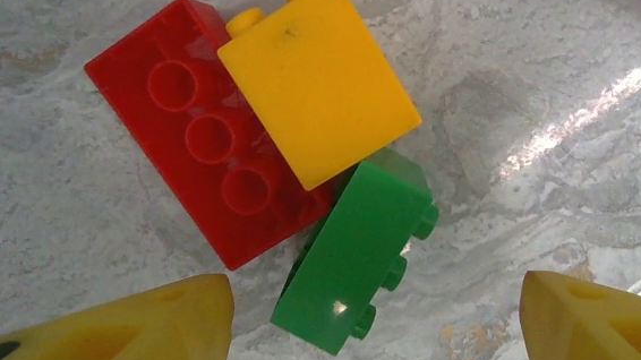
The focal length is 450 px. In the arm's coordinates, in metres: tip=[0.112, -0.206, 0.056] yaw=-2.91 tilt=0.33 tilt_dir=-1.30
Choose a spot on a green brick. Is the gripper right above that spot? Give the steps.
Green brick: pixel (357, 272)
Going straight down, the gripper lands at: (374, 269)
Offset right in the image ≈ -0.004 m
Offset up in the image ≈ 0.000 m
Image right, in the arm's axes = (cos(yaw), sin(yaw)) = (cos(-2.91), sin(-2.91)) = (-0.973, -0.230)
Image up, in the arm's axes = (-sin(yaw), cos(yaw)) = (0.230, -0.973)
Move = offset right × image right + offset up × image up = -0.004 × (-0.973, -0.230) + 0.000 × (0.230, -0.973) = (0.004, 0.001) m
New position = tip + move = (0.112, -0.206) + (0.004, 0.001) = (0.116, -0.205) m
Length of the move = √(0.004² + 0.001²) = 0.004 m
Lined up (within 0.02 m)? 0.004 < 0.02, so yes
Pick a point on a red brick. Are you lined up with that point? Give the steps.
Red brick: pixel (187, 143)
Going straight down, the gripper lands at: (374, 269)
Offset right in the image ≈ -0.047 m
Offset up in the image ≈ 0.030 m
Image right, in the arm's axes = (cos(yaw), sin(yaw)) = (cos(-2.91), sin(-2.91)) = (-0.973, -0.230)
Image up, in the arm's axes = (-sin(yaw), cos(yaw)) = (0.230, -0.973)
Move = offset right × image right + offset up × image up = -0.047 × (-0.973, -0.230) + 0.030 × (0.230, -0.973) = (0.053, -0.018) m
New position = tip + move = (0.112, -0.206) + (0.053, -0.018) = (0.165, -0.224) m
Length of the move = √(0.053² + (-0.018)²) = 0.056 m
Lined up (within 0.02 m)? 0.056 ≥ 0.02, so no
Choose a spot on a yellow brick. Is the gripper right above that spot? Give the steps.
Yellow brick: pixel (318, 79)
Going straight down, the gripper lands at: (374, 269)
Offset right in the image ≈ -0.013 m
Offset up in the image ≈ 0.046 m
Image right, in the arm's axes = (cos(yaw), sin(yaw)) = (cos(-2.91), sin(-2.91)) = (-0.973, -0.230)
Image up, in the arm's axes = (-sin(yaw), cos(yaw)) = (0.230, -0.973)
Move = offset right × image right + offset up × image up = -0.013 × (-0.973, -0.230) + 0.046 × (0.230, -0.973) = (0.023, -0.042) m
New position = tip + move = (0.112, -0.206) + (0.023, -0.042) = (0.135, -0.248) m
Length of the move = √(0.023² + (-0.042)²) = 0.048 m
Lined up (within 0.02 m)? 0.048 ≥ 0.02, so no
